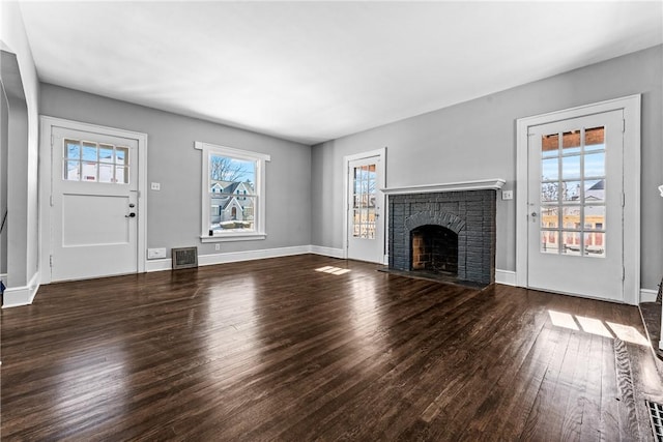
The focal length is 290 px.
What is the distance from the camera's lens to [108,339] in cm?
213

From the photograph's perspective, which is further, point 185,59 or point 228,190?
point 228,190

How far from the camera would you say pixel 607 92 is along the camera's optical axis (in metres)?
3.20

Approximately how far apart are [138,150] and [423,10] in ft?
14.2

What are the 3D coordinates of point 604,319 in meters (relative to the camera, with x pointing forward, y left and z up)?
(2.60, -2.42, -0.87)

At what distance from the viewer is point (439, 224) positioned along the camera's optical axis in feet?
14.4

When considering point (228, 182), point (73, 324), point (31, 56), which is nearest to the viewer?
point (73, 324)

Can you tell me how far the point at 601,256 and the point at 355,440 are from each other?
3.56 metres

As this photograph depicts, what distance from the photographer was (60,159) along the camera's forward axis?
12.8 feet

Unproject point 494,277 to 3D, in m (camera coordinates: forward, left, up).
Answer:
(3.97, -2.21, -0.77)

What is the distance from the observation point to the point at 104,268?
13.8 ft

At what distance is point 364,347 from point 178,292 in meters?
2.43

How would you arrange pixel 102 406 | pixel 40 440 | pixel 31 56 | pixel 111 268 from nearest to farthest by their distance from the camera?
pixel 40 440 < pixel 102 406 < pixel 31 56 < pixel 111 268

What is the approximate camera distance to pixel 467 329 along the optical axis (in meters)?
2.33

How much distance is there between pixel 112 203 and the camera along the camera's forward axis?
14.1ft

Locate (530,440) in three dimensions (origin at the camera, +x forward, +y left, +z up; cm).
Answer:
(118, -80, -88)

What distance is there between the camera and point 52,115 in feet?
12.5

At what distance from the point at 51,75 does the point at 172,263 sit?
2.88 meters

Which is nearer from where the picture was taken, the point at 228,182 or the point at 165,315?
the point at 165,315

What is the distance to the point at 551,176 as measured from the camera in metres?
3.58

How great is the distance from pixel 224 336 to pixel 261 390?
0.79 meters

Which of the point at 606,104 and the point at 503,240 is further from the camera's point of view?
the point at 503,240

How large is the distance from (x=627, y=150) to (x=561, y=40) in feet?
4.42
